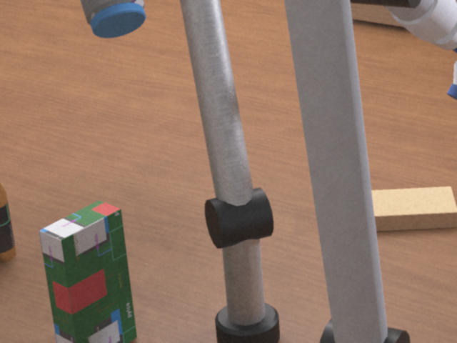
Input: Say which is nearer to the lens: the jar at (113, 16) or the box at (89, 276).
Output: The box
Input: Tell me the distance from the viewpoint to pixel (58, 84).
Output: 229 cm
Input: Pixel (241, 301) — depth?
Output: 146 cm
